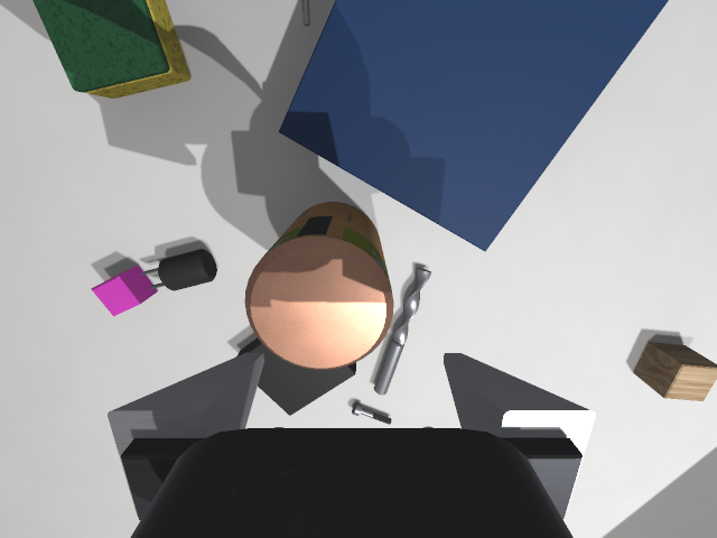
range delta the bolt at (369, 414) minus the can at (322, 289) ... 15.7 centimeters
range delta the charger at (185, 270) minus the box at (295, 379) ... -3.9 centimeters
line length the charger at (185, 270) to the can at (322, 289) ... 14.2 centimeters
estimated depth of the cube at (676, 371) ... 26.3 centimeters
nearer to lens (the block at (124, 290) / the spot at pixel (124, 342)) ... the block at (124, 290)
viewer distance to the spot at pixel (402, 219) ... 25.2 centimeters
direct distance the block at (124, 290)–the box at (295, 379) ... 15.0 centimeters
